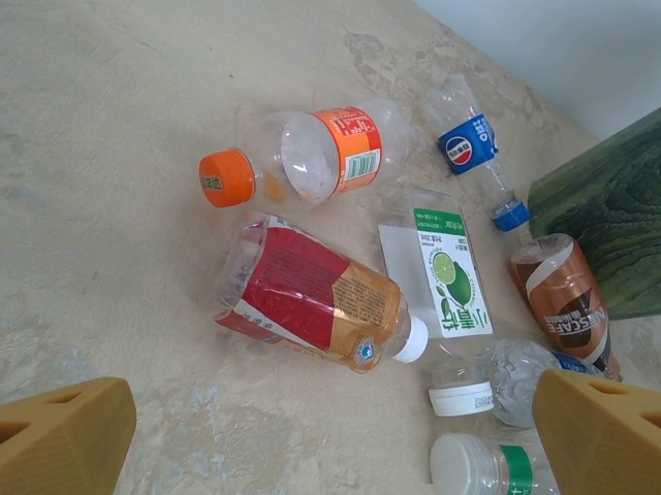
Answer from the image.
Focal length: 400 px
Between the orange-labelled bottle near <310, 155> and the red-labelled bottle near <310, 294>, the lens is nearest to the red-labelled bottle.
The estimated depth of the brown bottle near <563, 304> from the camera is 349mm.
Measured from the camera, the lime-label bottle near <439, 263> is 281mm away.
